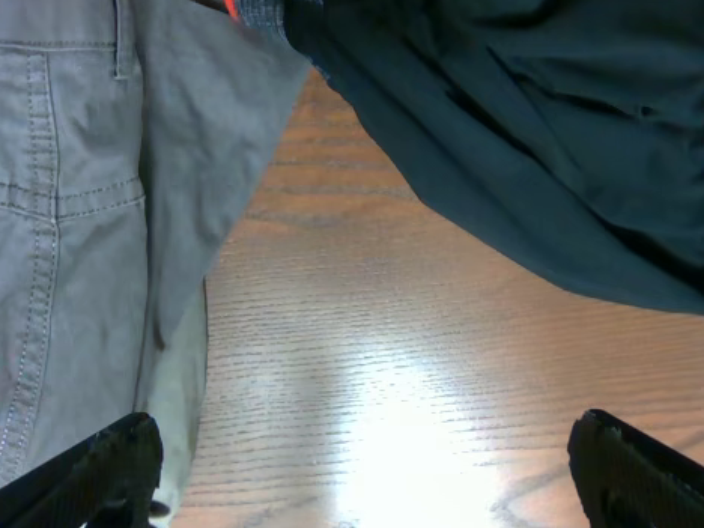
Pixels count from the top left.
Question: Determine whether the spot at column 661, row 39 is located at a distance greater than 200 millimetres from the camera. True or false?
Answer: True

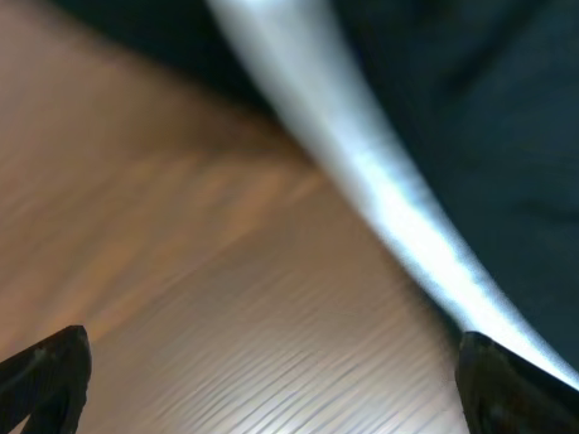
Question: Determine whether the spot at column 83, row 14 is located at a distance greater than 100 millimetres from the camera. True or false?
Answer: True

